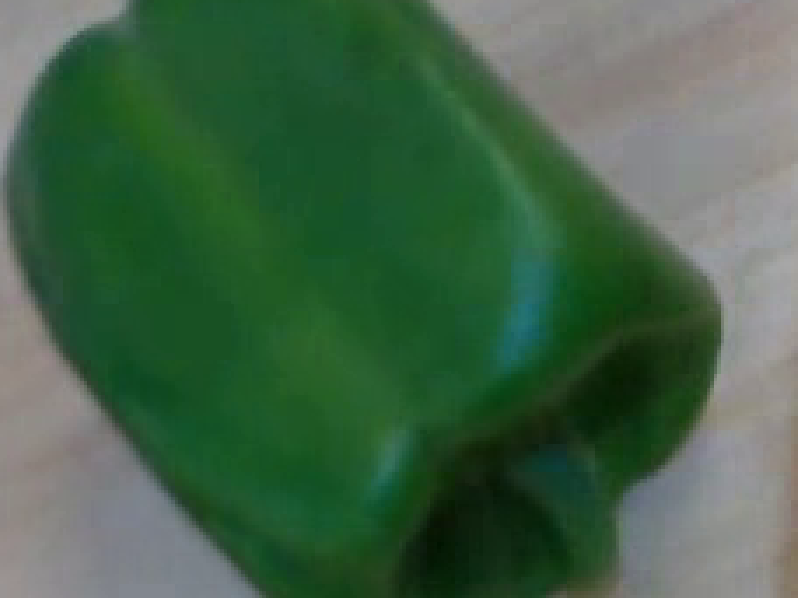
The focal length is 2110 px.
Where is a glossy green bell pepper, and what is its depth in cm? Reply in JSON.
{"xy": [365, 323], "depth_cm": 24.3}
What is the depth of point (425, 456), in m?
0.240
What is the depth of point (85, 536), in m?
0.304
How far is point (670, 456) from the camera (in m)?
0.284
